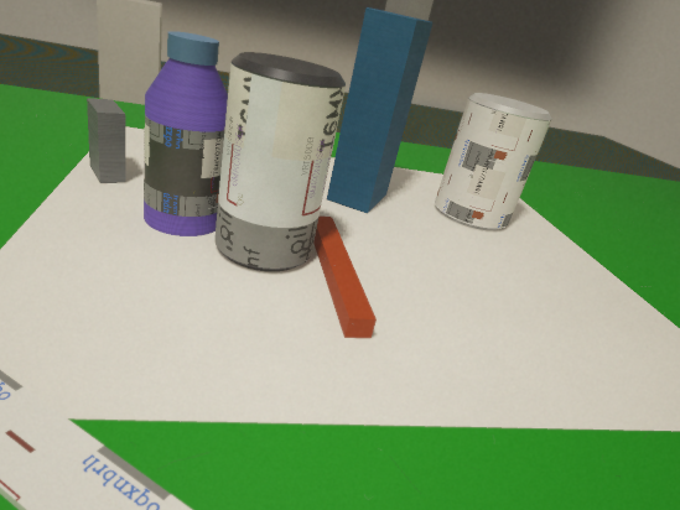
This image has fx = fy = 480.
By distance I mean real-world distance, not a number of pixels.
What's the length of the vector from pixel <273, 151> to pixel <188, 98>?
about 67 millimeters
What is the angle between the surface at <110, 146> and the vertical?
about 0 deg
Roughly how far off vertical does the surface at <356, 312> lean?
about 88 deg
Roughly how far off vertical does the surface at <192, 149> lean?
about 0 deg
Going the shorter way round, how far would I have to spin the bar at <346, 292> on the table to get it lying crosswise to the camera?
about 78 deg
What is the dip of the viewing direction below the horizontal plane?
about 27 deg
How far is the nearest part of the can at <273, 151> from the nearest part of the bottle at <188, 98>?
about 6 millimeters
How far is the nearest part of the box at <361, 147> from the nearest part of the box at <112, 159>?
about 168 millimeters
